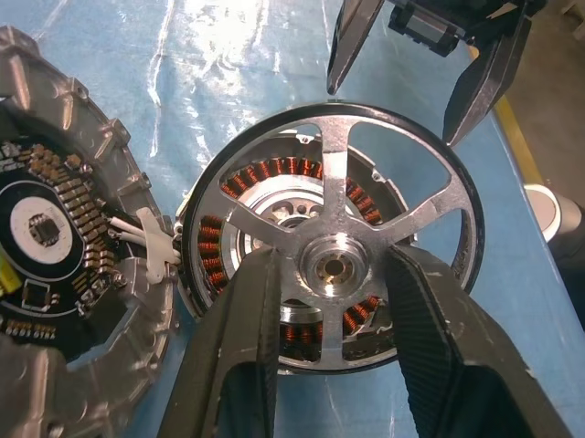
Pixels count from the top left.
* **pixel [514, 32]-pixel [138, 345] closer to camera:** pixel [138, 345]
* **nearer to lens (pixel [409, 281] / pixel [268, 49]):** pixel [409, 281]
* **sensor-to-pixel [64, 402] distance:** 7.5 centimeters
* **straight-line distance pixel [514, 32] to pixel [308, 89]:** 11.5 centimeters
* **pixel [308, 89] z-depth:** 23.0 centimeters
